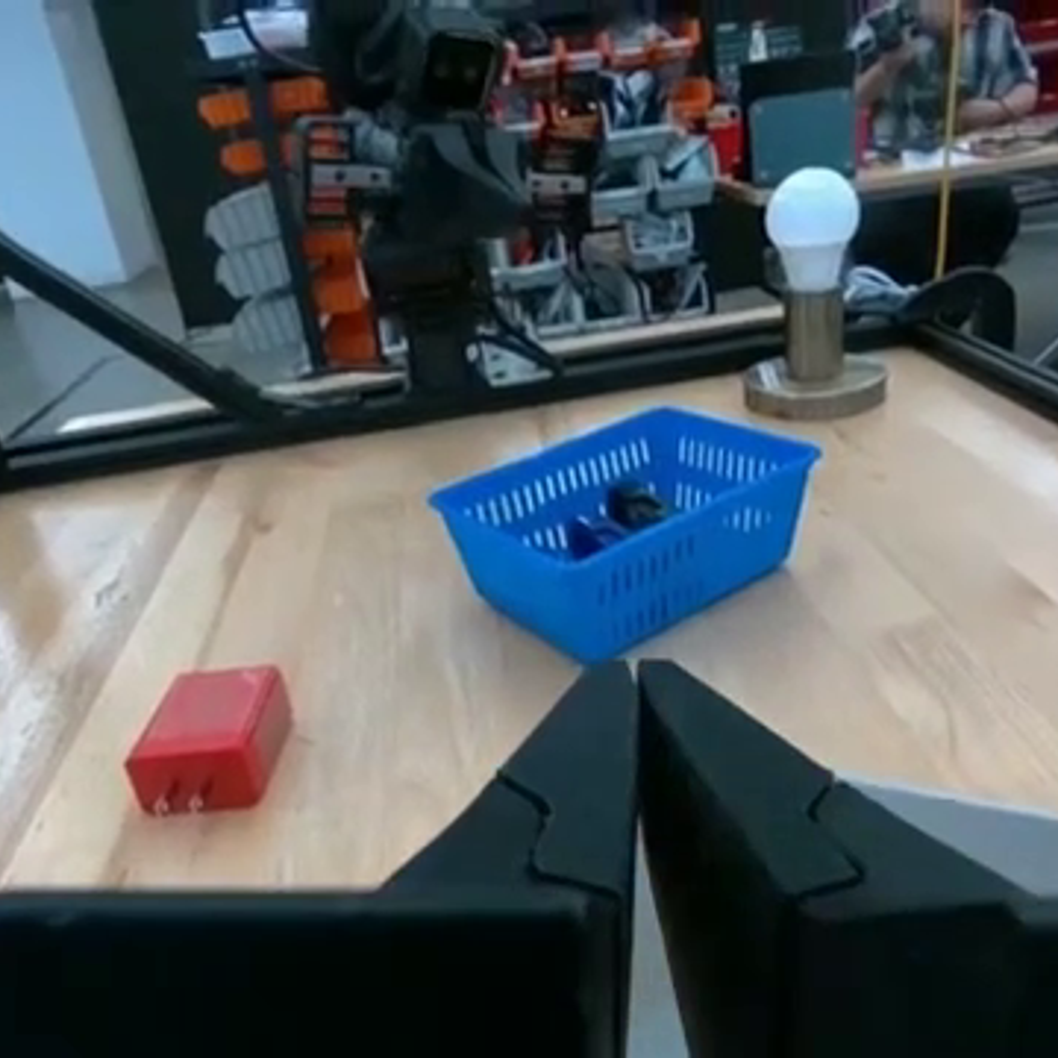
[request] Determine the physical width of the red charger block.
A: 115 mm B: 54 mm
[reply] B
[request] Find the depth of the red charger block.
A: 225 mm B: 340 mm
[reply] B
